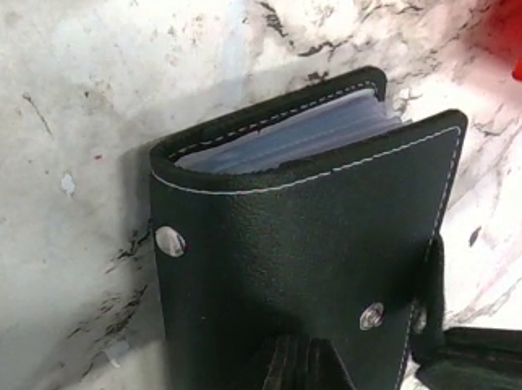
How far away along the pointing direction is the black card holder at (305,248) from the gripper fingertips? Approximately 0.8 centimeters.
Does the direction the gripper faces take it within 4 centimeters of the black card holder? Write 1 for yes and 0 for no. 1
